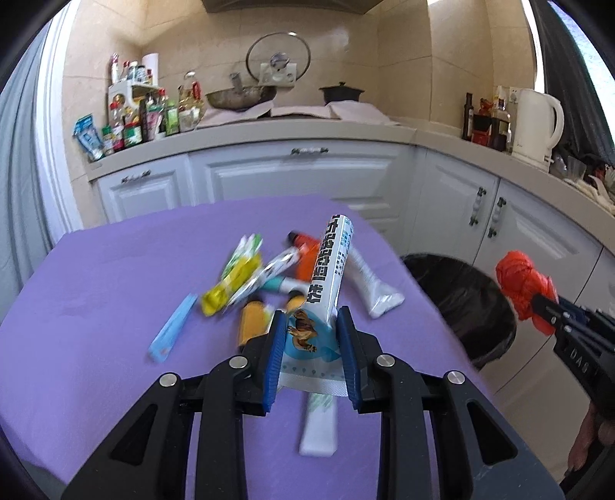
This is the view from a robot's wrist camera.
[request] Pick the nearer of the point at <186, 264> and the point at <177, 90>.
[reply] The point at <186, 264>
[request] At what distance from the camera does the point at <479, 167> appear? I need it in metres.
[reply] 0.500 metres
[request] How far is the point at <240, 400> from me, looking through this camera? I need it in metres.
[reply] 0.060 metres
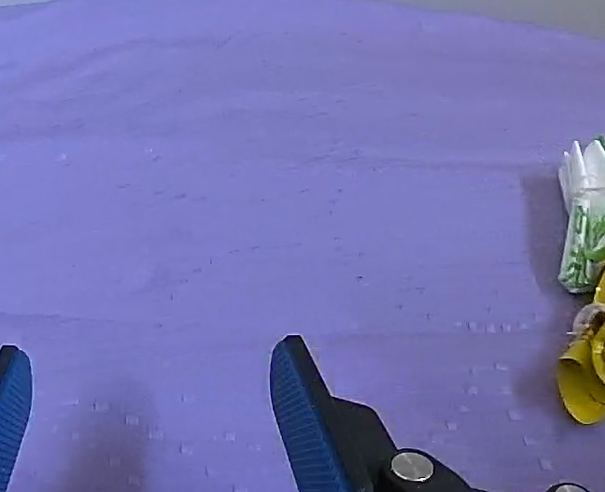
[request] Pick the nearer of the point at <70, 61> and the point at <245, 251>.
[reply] The point at <245, 251>
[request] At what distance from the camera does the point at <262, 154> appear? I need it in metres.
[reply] 0.256 metres
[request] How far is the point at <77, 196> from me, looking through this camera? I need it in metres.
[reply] 0.227 metres
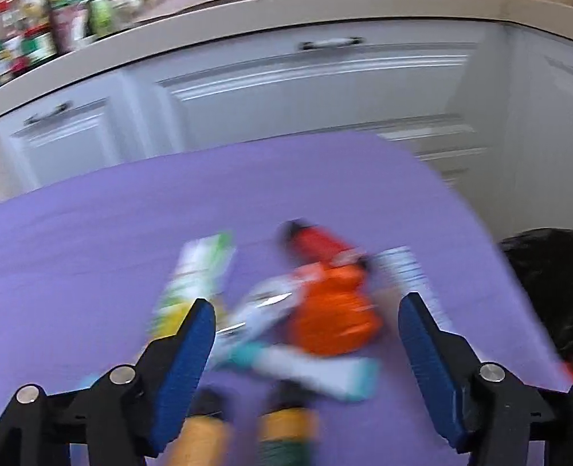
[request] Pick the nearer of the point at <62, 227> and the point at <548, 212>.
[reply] The point at <62, 227>
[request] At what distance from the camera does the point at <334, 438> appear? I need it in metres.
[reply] 0.148 metres
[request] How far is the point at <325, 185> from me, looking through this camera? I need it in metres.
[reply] 0.320 metres
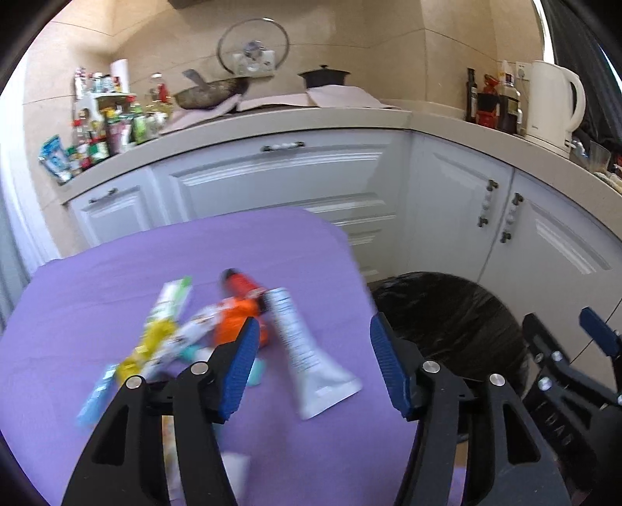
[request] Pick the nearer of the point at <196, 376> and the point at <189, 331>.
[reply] The point at <196, 376>
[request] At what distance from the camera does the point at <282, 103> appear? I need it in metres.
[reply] 0.572 metres
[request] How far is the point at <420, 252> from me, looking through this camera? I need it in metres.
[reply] 0.774 metres
